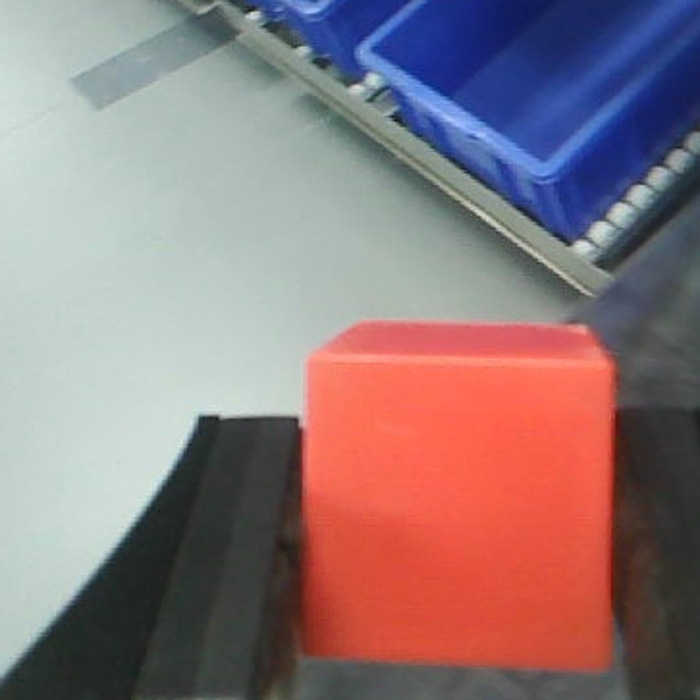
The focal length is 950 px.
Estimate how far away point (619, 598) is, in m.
0.108
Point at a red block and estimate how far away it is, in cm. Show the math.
Location: (456, 492)
Edge pixels: (456, 663), (458, 324)
Span in the image = √((458 - 456)² + (663 - 324)²) = 339 px
True span ≈ 3.8 cm
Depth = focal length · true span / span in the image = 950 · 3.8 / 339 = 10.6 cm
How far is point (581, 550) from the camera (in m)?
0.106
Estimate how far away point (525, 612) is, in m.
0.108
